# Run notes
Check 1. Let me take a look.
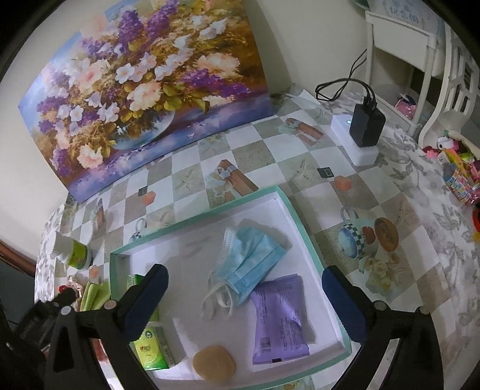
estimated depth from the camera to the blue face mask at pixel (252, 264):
19.7 cm
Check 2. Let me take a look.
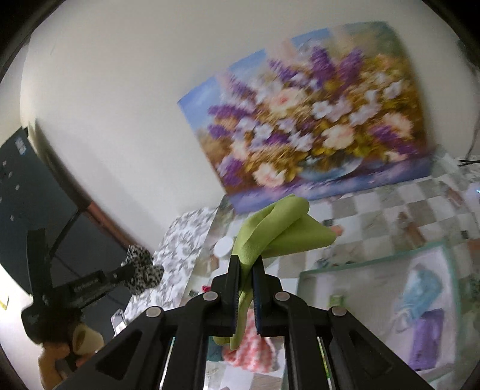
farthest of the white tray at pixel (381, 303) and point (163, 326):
the white tray at pixel (381, 303)
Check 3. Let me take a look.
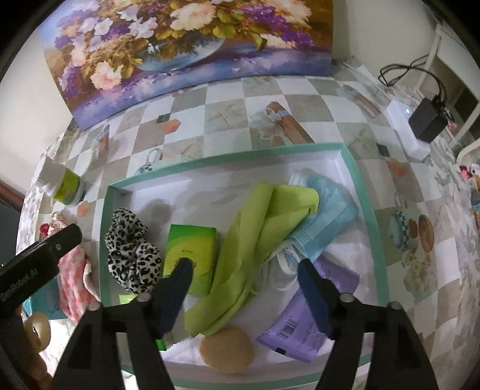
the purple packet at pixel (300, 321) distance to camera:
12.9 cm
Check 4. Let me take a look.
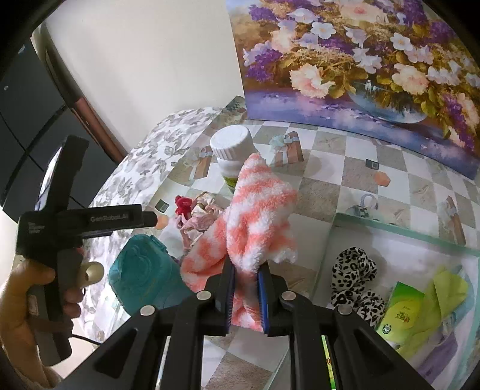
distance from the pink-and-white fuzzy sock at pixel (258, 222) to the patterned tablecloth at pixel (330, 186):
19.6 cm
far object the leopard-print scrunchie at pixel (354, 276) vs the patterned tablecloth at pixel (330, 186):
the patterned tablecloth
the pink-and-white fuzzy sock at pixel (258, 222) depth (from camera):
10.5 cm
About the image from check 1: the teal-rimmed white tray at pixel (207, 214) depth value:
25.0 cm
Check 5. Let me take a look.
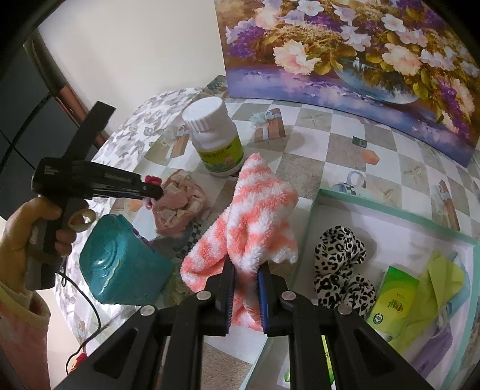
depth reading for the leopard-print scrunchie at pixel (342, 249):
14.5 cm
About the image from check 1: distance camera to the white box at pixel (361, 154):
24.8 cm
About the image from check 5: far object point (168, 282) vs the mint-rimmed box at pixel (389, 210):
point (168, 282)
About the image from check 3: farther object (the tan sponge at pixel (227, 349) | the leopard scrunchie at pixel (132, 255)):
the leopard scrunchie
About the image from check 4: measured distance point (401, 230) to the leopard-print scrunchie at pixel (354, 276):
9.6 cm
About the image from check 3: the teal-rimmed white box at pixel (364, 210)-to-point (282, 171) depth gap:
3.8 cm
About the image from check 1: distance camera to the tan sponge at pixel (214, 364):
16.0 cm
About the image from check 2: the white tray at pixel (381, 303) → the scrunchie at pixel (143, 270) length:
36.8 cm
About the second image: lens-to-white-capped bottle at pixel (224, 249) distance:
35.7 cm
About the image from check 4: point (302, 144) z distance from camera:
31.5 cm
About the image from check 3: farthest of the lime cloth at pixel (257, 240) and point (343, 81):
point (343, 81)
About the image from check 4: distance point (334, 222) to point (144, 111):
90.5 cm
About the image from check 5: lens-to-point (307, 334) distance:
5.1 cm
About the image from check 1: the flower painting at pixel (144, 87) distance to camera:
26.3 cm
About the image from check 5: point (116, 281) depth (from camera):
12.6 cm
